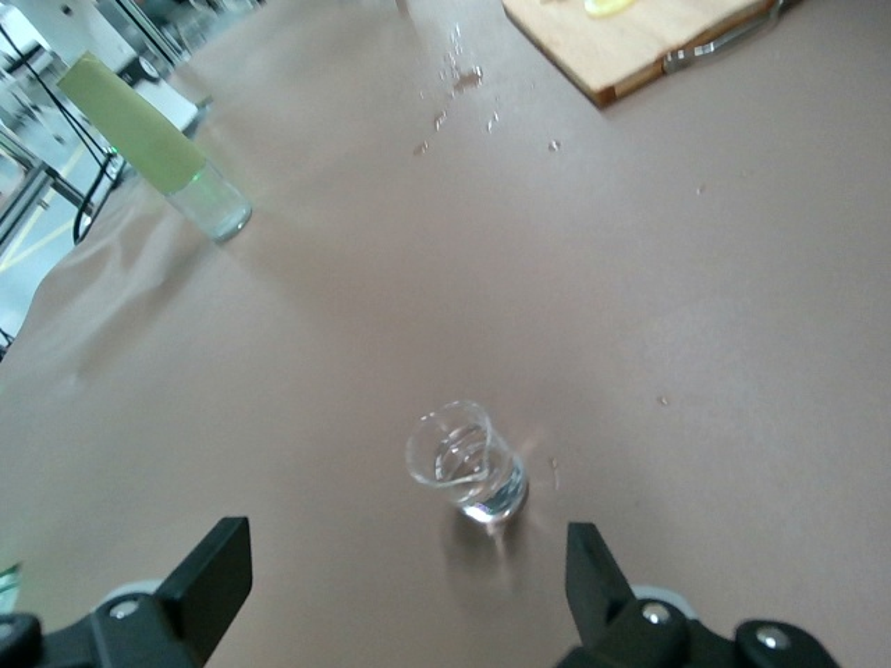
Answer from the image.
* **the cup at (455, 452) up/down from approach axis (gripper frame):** 0.029 meters down
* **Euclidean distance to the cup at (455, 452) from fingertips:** 0.163 meters
